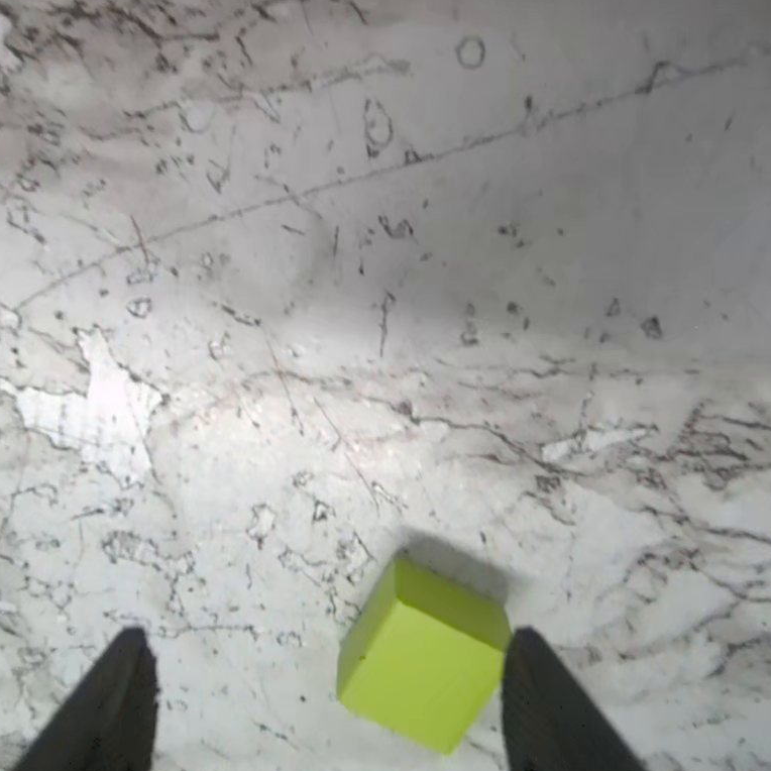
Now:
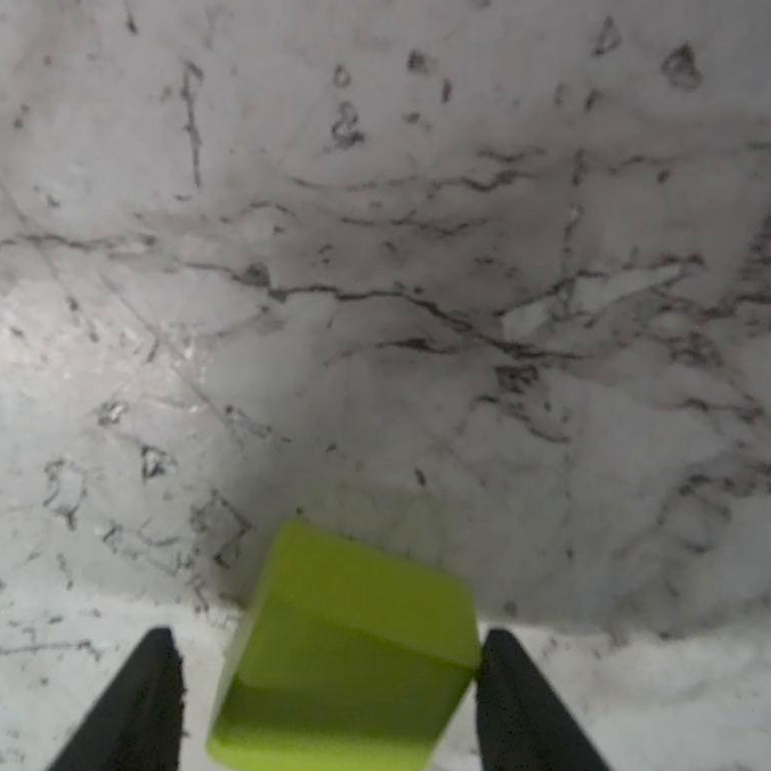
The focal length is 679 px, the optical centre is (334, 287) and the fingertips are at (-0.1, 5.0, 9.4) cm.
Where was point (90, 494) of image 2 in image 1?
[276, 528]
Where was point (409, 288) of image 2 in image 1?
[491, 425]
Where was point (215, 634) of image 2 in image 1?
[337, 628]
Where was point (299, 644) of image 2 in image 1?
[396, 638]
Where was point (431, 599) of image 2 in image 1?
[481, 617]
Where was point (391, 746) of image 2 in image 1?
[453, 704]
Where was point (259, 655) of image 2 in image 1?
[370, 643]
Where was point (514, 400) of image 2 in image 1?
[544, 496]
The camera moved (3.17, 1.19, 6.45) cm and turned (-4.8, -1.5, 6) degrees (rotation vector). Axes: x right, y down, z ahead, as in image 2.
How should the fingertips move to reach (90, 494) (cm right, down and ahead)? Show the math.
In image 1: (276, 528)
Lens distortion: small
Corrected for the turn = (276, 528) rotated by (4.8, 1.5, -6) degrees = (317, 469)
Parallax in x = 317 - 90 = 227 px
Pixels from centre = 317 - 334 = -17 px
Depth = (focal length * move right - pixels from centre * move ahead) / parallax = (679 * 3.17 - (-17) * 6.45) / 227 = (2152.43 - (-109.65)) / 227 = 2262.08 / 227 = 10.0 cm
Right of the camera = (x - centre x) * depth / focal length = (90 - 334) * 10.0 / 679 = -3.6 cm
Down from the camera = (y - centre y) * depth / focal length = (494 - 287) * 10.0 / 679 = 3.0 cm
Offset = (right, down, depth) - fingertips = (-3.6, 3.0, 10.0) - (-0.1, 5.0, 9.4) = (-3.5, -2.0, 0.6) cm
If I closed now, would that point be between the fingertips? maybe
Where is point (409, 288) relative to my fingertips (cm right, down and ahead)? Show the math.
In image 1: (491, 425)
Lens distortion: small
Corrected for the turn = (491, 425) rotated by (4.8, 1.5, -6) degrees = (518, 350)
Parallax in x = 518 - 409 = 109 px
Pixels from centre = 518 - 334 = 184 px
Depth = (focal length * move right - pixels from centre * move ahead) / parallax = (679 * 3.17 - 184 * 6.45) / 109 = (2152.43 - 1186.8) / 109 = 965.63 / 109 = 8.9 cm
Right of the camera = (x - centre x) * depth / focal length = (409 - 334) * 8.9 / 679 = 1.0 cm
Down from the camera = (y - centre y) * depth / focal length = (288 - 287) * 8.9 / 679 = 0.0 cm
Offset = (right, down, depth) - fingertips = (1.0, 0.0, 8.9) - (-0.1, 5.0, 9.4) = (1.1, -5.0, -0.5) cm
If I closed now, would that point be between the fingertips? no
